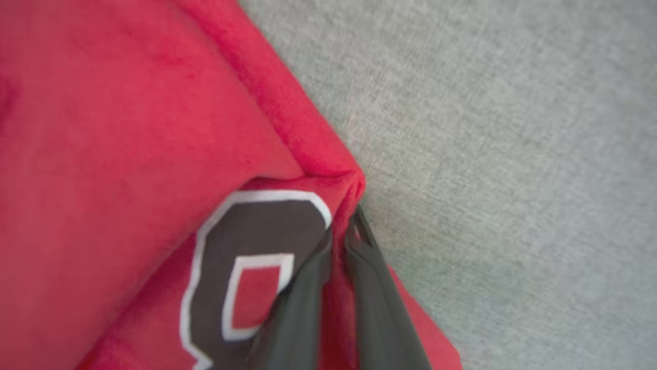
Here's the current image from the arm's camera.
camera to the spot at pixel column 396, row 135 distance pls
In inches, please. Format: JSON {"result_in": 3.4}
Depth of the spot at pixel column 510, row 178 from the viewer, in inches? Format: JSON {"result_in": 3.6}
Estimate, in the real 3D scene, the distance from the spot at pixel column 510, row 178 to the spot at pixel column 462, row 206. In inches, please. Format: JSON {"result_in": 0.8}
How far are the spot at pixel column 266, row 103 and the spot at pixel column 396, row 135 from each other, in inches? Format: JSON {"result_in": 1.7}
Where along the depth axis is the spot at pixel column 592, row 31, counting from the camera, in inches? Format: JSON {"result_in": 3.1}
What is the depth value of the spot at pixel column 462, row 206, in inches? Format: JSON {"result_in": 3.7}
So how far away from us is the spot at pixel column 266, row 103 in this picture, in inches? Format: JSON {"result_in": 3.0}
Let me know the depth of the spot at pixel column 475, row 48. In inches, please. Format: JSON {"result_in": 3.1}
